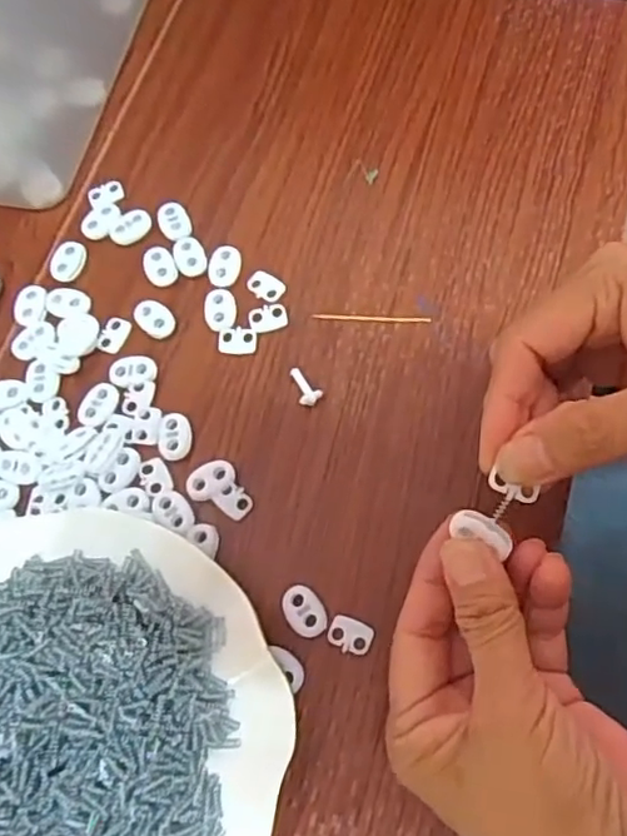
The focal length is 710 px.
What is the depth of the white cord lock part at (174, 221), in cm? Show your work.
Opposite edges: (166, 202), (180, 239)
Real span ≈ 2.1 cm
Apparent span = sqrt((180 - 166)^2 + (239 - 202)^2) = 40 px
Depth = focal length * real span / apparent span = 710 * 2.1 / 40 = 37.3 cm
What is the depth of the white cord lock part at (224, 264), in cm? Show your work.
Opposite edges: (224, 245), (224, 287)
Real span ≈ 2.2 cm
Apparent span = 287 - 245 = 42 px
Depth = focal length * real span / apparent span = 710 * 2.2 / 42 = 37.2 cm
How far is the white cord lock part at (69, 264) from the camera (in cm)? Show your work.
Opposite edges: (67, 241), (67, 283)
Real span ≈ 2.2 cm
Apparent span = 283 - 241 = 42 px
Depth = focal length * real span / apparent span = 710 * 2.2 / 42 = 37.2 cm
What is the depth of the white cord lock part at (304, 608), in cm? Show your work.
Opposite edges: (304, 585), (304, 638)
Real span ≈ 2.3 cm
Apparent span = 638 - 585 = 53 px
Depth = focal length * real span / apparent span = 710 * 2.3 / 53 = 30.8 cm
